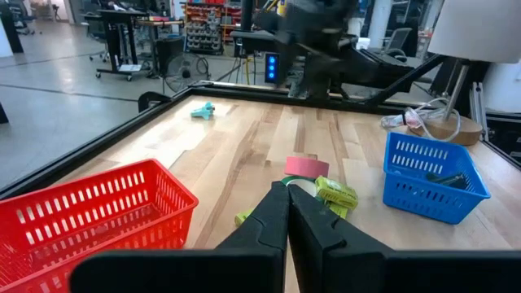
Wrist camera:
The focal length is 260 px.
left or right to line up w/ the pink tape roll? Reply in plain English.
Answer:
The pink tape roll is positioned to the gripper's right.
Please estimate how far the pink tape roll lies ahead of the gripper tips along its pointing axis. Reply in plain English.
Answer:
The fingertips would draw even with the pink tape roll after a forward move of 0.221 m.
